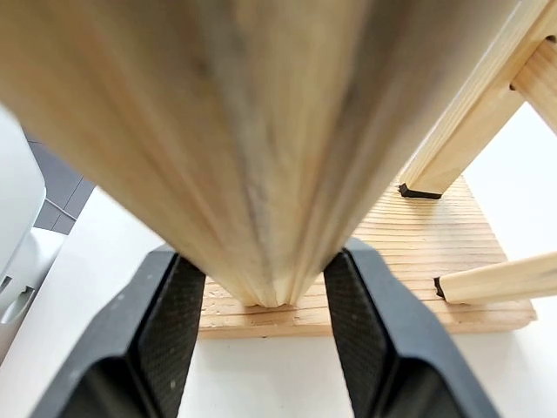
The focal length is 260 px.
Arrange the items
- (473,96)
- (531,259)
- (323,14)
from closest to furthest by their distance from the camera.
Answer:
(323,14), (531,259), (473,96)

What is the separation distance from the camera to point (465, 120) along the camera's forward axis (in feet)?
0.535

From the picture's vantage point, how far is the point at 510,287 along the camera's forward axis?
13.5cm

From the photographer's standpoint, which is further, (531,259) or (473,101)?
(473,101)

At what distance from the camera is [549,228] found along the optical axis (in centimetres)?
23.0

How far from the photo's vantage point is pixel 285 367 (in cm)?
15.8

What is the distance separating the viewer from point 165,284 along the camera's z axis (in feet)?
0.211

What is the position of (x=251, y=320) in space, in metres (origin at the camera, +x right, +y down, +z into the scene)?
(-0.013, 0.054, 0.150)

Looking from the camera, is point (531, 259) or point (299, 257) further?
point (531, 259)

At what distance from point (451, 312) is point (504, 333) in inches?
2.20

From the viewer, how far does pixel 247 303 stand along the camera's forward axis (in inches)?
5.65

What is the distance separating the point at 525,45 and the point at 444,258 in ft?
0.415

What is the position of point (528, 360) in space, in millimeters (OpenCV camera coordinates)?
(166, 88, 169)

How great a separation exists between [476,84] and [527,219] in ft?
0.524

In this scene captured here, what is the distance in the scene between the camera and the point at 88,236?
0.654 ft

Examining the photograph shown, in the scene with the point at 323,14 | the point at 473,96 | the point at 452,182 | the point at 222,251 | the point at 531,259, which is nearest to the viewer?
the point at 323,14

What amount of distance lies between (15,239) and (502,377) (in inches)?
12.10

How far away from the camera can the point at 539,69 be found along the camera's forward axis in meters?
0.134

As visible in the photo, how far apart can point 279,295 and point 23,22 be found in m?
0.094

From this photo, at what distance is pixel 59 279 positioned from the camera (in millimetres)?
182

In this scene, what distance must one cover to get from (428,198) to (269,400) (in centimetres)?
18.5

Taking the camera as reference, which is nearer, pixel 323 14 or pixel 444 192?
pixel 323 14

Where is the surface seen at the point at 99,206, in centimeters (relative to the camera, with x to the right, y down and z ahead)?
(-13.9, -1.4, 21.3)
